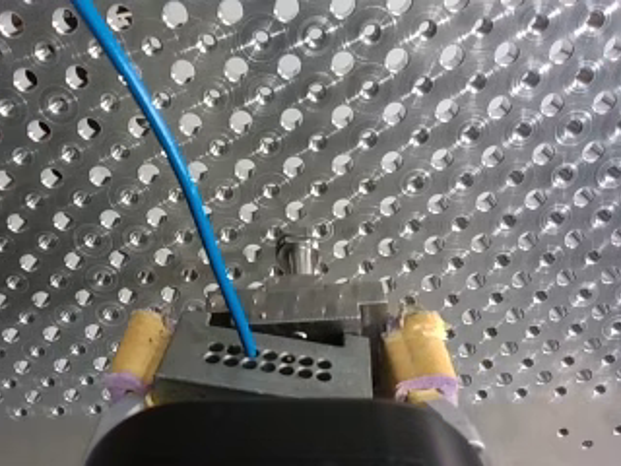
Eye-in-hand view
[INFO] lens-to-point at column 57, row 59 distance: 22.5 centimeters
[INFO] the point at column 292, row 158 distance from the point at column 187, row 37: 6.3 centimeters
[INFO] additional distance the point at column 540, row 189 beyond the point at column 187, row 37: 3.5 centimeters
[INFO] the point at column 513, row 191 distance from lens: 25.8 centimeters
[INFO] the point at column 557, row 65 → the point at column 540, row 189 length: 5.2 centimeters
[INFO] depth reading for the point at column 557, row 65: 23.3 centimeters
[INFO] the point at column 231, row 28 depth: 22.1 centimeters
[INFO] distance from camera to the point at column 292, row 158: 24.7 centimeters
